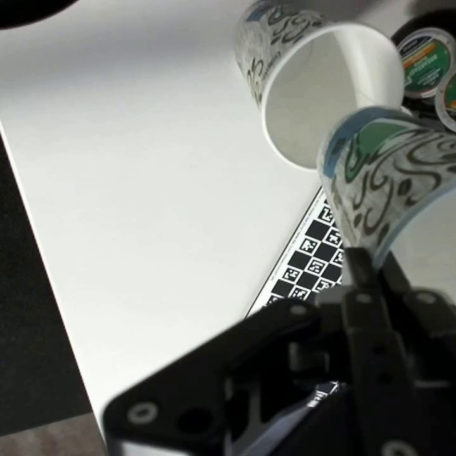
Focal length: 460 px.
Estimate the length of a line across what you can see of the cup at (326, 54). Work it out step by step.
Physical span ≈ 7.1 cm
Endpoints: (257, 105), (367, 25)
Span in the image = sqrt((367 - 257)^2 + (105 - 25)^2) = 136 px
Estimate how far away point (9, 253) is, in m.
1.428
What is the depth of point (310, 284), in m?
0.516
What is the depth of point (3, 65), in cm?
30.0
